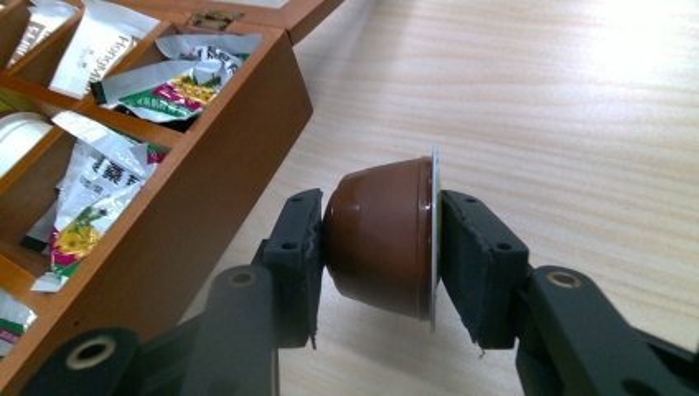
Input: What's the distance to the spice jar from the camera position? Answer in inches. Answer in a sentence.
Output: There isn't a spice jar in this view.
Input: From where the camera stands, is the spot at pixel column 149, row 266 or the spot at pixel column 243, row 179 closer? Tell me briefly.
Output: Looks like the spot at pixel column 149, row 266.
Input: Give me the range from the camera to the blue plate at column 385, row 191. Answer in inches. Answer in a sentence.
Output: I can't tell, because I don't see any blue plate.
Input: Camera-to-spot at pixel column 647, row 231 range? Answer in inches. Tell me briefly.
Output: Looks like 5 in.
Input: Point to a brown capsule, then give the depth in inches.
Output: column 383, row 240, 3 in
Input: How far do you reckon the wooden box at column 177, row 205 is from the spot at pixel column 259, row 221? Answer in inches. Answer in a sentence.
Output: I'd say 2 in.
